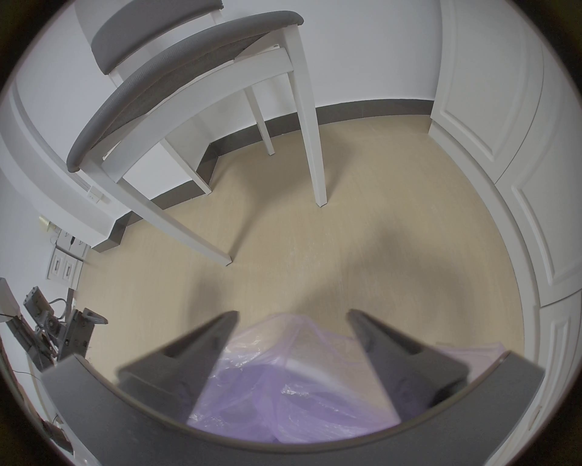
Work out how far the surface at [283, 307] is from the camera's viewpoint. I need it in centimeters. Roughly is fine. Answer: 36 centimetres
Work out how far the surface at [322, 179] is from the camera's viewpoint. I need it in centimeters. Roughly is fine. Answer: 38 centimetres
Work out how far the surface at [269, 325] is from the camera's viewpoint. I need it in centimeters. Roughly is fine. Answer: 34 centimetres
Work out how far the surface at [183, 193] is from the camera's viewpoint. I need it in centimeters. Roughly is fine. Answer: 62 centimetres
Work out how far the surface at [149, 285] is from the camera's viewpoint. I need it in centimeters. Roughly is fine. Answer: 49 centimetres
